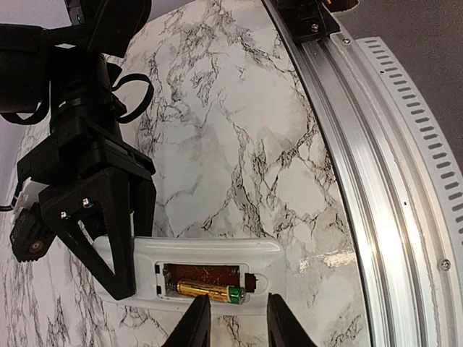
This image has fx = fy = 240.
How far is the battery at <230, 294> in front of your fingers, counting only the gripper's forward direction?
25 mm

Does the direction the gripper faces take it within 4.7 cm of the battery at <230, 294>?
yes

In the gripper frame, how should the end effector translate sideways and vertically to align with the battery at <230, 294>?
4 mm to the left, 24 mm down

